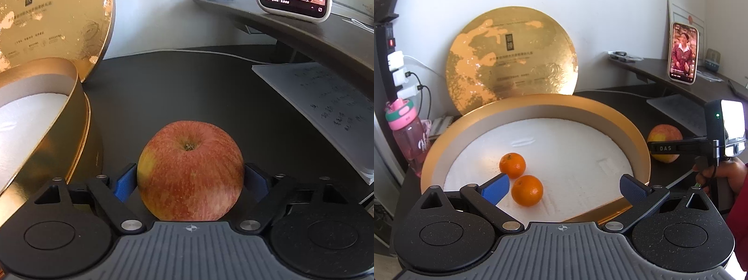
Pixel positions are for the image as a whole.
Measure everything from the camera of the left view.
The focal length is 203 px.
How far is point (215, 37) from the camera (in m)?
0.485
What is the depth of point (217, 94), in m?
0.300
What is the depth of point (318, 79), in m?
0.339
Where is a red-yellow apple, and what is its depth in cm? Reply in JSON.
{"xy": [190, 169], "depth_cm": 10.1}
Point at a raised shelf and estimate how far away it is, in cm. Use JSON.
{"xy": [326, 35], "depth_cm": 12.2}
